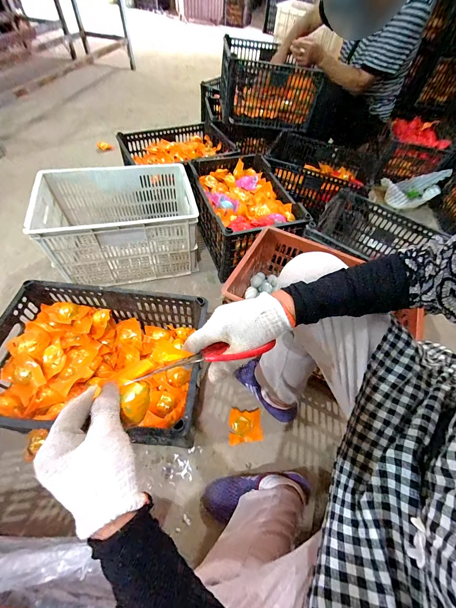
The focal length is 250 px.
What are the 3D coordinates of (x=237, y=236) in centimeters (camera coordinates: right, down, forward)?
(3.1, -21.7, 80.0)

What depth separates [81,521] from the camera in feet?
0.664

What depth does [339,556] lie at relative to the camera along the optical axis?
0.961 feet

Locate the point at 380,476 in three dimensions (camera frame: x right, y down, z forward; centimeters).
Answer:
(18.9, 21.5, 31.0)

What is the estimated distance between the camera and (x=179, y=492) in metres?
0.582

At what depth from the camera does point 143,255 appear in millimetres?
835

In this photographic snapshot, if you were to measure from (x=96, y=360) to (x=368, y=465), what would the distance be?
23.71 inches

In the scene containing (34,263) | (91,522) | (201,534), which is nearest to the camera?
(91,522)

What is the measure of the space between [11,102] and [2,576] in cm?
204.6

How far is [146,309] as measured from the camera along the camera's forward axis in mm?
653

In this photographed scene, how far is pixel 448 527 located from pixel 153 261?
2.843ft

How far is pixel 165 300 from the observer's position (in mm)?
622

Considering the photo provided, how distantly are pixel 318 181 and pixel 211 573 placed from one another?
1152 mm

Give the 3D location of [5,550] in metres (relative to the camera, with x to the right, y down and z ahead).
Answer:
(-0.327, 0.363, 0.367)

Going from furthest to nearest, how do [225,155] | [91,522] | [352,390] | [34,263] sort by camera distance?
[225,155]
[34,263]
[352,390]
[91,522]

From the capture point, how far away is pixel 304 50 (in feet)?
3.232

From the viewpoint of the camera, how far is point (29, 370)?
1.753ft

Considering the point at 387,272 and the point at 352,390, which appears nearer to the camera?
the point at 387,272

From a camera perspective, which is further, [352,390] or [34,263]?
[34,263]

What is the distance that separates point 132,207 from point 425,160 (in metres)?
1.404

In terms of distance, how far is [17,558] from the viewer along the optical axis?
35.5 cm

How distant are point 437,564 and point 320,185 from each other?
3.595 feet

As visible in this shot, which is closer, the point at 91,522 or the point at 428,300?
the point at 91,522
